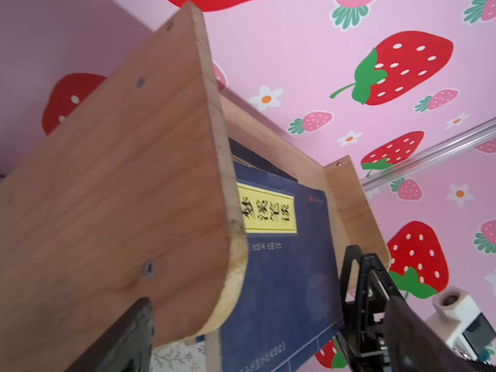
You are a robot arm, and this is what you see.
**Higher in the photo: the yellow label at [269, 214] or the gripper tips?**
The yellow label at [269, 214].

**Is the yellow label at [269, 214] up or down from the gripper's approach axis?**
Down.

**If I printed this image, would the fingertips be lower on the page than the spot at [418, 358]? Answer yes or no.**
No.

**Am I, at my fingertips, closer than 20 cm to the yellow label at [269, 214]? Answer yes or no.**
Yes.

